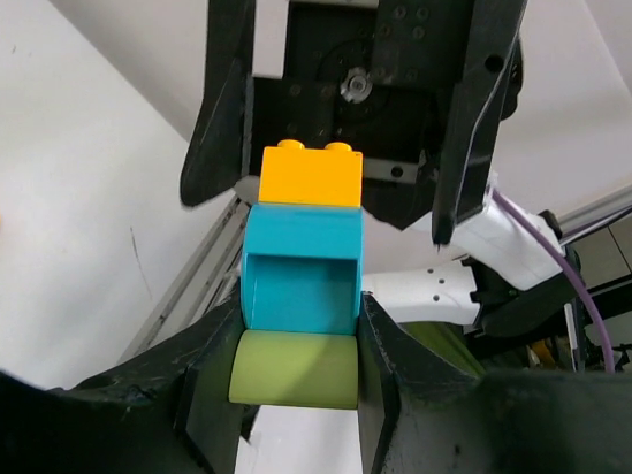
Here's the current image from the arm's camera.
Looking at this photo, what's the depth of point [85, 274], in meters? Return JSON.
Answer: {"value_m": 0.500}
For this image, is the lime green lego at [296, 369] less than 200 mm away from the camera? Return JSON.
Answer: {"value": true}
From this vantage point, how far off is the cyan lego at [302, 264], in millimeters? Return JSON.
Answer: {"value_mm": 129}
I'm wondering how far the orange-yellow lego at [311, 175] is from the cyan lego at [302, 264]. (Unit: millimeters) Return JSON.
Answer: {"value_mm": 29}
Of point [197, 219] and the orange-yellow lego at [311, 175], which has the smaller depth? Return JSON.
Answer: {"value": "orange-yellow lego at [311, 175]"}
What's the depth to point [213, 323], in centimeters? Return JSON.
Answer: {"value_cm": 11.0}
